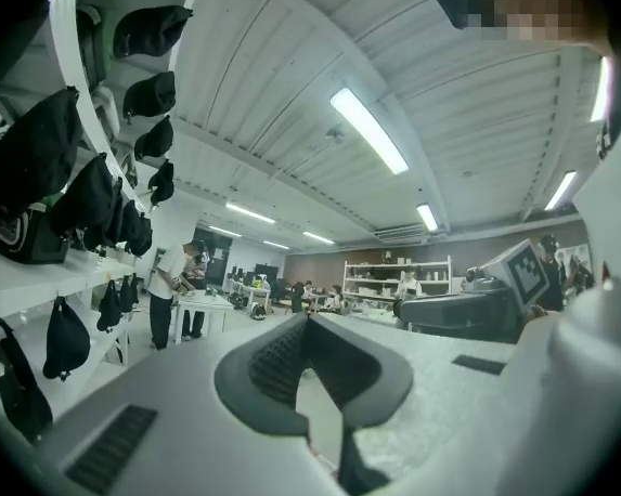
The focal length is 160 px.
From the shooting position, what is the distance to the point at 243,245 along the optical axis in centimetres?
460.5

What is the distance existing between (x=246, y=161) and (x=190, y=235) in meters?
3.12

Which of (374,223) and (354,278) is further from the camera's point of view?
(354,278)

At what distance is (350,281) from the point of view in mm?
4955

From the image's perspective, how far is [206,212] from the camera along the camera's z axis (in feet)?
13.88

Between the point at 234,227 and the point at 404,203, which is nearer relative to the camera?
the point at 404,203

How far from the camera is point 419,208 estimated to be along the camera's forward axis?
7.792 feet

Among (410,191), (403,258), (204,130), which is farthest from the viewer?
(403,258)

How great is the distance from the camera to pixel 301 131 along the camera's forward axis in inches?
67.53

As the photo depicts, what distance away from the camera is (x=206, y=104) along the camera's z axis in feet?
4.21

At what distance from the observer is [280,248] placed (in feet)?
16.85

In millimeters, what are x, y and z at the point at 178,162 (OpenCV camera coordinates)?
(-2562, -1613, 2363)

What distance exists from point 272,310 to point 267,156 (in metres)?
4.09

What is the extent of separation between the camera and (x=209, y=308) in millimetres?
1554

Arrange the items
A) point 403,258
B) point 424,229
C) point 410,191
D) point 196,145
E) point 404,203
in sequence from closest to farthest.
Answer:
point 196,145 < point 410,191 < point 404,203 < point 424,229 < point 403,258

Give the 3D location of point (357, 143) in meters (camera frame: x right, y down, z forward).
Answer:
(0.607, -1.318, 1.803)

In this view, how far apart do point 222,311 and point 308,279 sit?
3.55m

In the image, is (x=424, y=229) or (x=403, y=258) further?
(x=403, y=258)

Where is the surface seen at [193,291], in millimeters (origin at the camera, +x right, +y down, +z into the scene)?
(-1457, 578, 1761)

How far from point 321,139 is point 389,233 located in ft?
10.95

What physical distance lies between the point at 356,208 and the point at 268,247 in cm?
283.6

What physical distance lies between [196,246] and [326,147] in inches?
84.48

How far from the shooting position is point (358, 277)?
4835 mm
